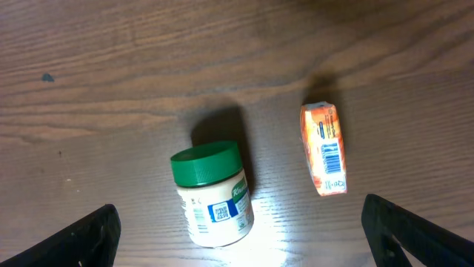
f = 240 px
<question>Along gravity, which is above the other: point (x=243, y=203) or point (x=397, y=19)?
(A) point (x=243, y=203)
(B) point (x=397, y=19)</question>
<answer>(A)</answer>
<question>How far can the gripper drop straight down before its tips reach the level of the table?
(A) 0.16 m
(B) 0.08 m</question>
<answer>(A)</answer>
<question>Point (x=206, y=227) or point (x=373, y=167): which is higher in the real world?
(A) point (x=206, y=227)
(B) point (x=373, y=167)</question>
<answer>(A)</answer>
